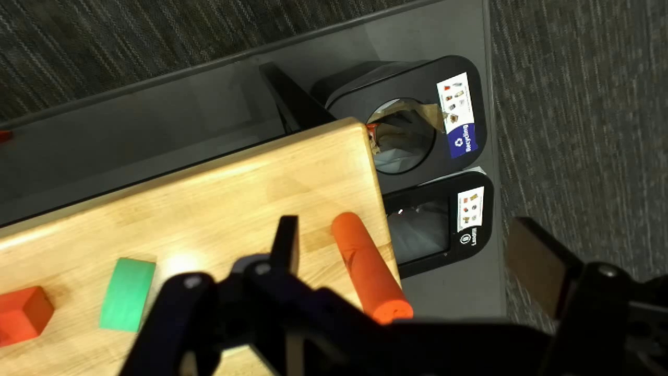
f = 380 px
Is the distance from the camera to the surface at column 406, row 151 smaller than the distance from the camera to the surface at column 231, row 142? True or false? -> True
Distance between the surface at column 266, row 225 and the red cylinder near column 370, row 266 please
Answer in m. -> 0.139
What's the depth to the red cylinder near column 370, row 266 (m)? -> 0.347
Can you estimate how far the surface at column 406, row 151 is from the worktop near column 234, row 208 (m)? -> 0.819
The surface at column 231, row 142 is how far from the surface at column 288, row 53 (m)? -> 0.361
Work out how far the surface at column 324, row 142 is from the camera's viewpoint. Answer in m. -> 0.408
